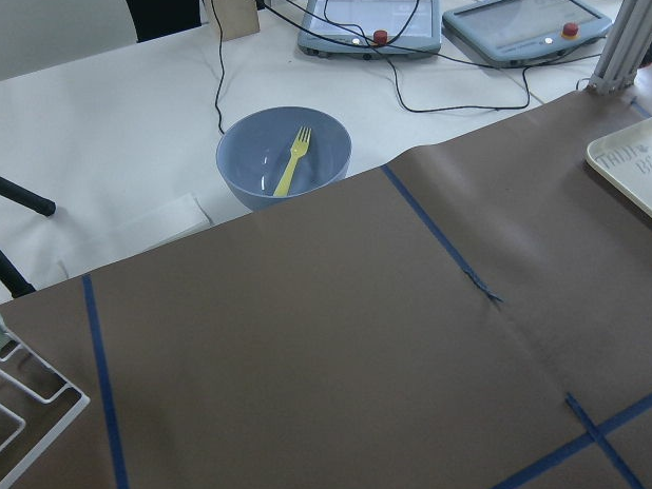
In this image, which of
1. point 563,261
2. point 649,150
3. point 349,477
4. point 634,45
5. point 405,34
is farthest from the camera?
point 405,34

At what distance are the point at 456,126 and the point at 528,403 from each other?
516 mm

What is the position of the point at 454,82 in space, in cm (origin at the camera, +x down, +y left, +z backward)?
(-30.0, -23.8, -91.2)

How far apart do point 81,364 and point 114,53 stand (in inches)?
30.73

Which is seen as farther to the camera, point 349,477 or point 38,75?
point 38,75

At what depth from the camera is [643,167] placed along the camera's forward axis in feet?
2.060

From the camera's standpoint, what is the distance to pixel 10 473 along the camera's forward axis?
454 mm

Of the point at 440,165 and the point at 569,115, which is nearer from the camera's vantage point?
the point at 440,165

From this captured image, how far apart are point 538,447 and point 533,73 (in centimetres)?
71.0

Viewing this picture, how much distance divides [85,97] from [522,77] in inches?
32.93

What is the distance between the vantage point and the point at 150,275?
585 millimetres

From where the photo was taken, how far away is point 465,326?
519mm

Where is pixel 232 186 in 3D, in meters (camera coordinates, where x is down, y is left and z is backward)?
(-0.079, 0.126, -0.663)

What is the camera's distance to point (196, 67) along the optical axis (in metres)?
1.000

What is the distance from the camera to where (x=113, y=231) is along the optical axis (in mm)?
761

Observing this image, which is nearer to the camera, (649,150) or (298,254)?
(298,254)

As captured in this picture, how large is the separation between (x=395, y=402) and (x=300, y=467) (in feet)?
0.356

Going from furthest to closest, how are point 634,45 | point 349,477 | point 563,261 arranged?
point 634,45 → point 563,261 → point 349,477

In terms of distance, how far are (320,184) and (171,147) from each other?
0.974ft

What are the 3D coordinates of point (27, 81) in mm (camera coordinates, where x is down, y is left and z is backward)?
(-337, 616, -1017)

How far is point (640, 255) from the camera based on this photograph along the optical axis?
1.817 ft

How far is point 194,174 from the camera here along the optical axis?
32.35 inches

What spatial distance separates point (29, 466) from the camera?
460 millimetres
